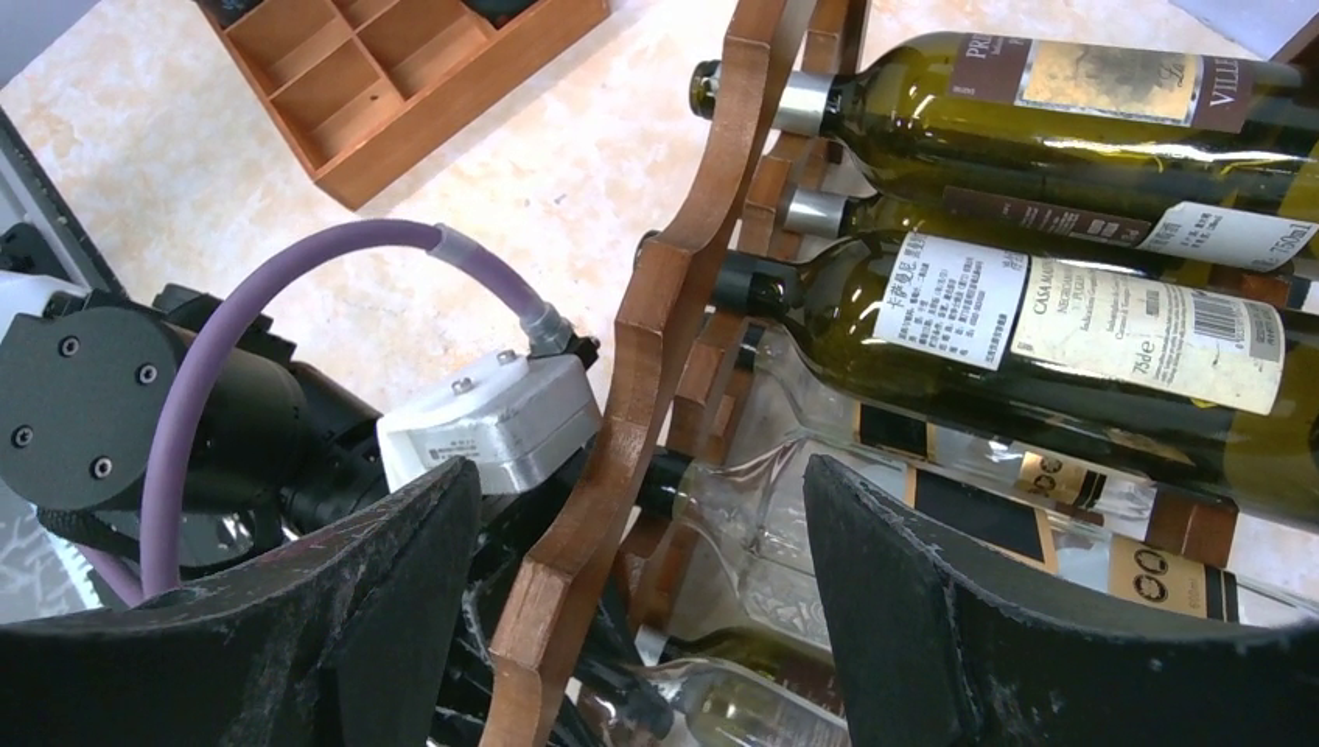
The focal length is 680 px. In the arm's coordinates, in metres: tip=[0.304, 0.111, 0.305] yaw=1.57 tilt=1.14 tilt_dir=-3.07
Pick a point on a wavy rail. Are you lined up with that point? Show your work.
Wavy rail: at (669, 312)
Going straight down, the gripper lands at: (696, 511)
Gap right in the image ≈ 0.002 m
Gap up in the image ≈ 0.048 m
Image right, in the arm's axes = (cos(yaw), sin(yaw)) = (cos(1.57), sin(1.57)) = (0.001, 1.000)
Image up, in the arm's axes = (-sin(yaw), cos(yaw)) = (-1.000, 0.001)
Move = gap right × image right + gap up × image up = 0.002 × (0.001, 1.000) + 0.048 × (-1.000, 0.001) = (-0.048, 0.002) m
Target = tip + move = (0.304, 0.111) + (-0.048, 0.002) = (0.256, 0.113) m
Length of the move = √((-0.048)² + 0.002²) = 0.048 m
Lined up (within 0.02 m)? 0.048 ≥ 0.02, so no
